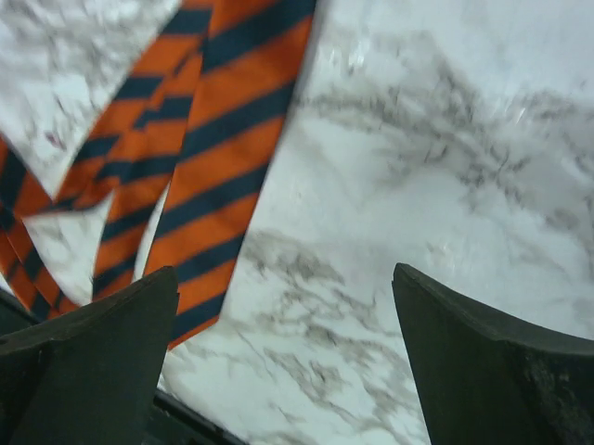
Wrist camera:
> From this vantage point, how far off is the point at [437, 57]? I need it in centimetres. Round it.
20 cm
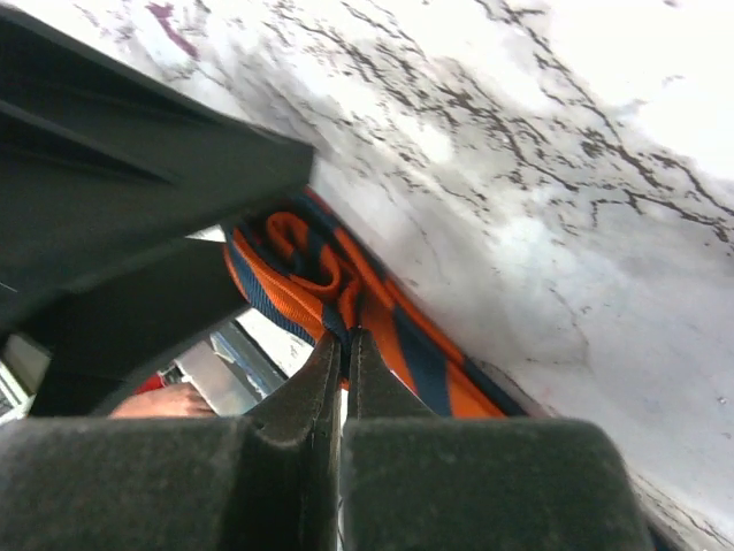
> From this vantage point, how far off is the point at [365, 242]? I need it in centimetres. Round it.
15 cm
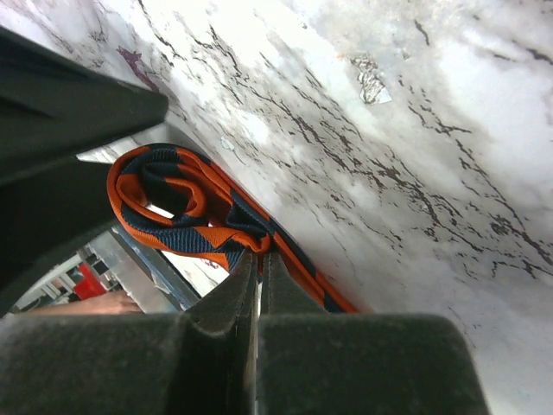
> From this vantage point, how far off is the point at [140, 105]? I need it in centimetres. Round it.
13 cm
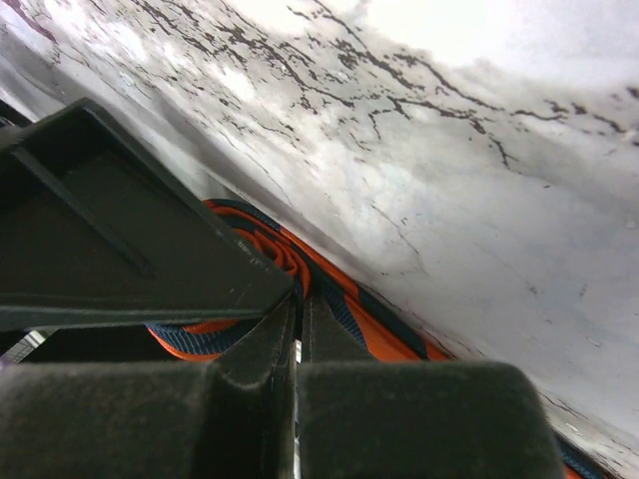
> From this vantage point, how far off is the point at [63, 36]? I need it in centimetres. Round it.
13 cm
